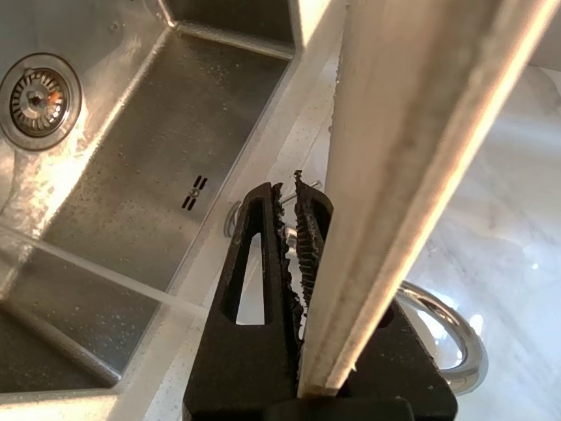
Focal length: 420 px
what is the distance from camera to the surface at [240, 188] minus the distance to the surface at [100, 369]
In centimeters, please. Reply in plain English.
=> The surface at [240, 188] is more remote from the camera than the surface at [100, 369] by 7.7 centimeters.
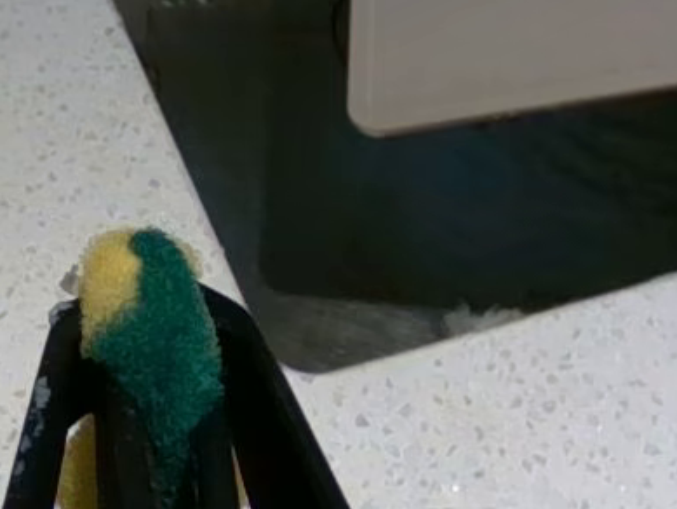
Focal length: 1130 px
what is the distance from camera to the surface at [428, 173] minus the distance to the surface at [46, 265]
In centimeters, please. Reply in plain English.
=> The surface at [428, 173] is more remote from the camera than the surface at [46, 265] by 34.8 centimeters.
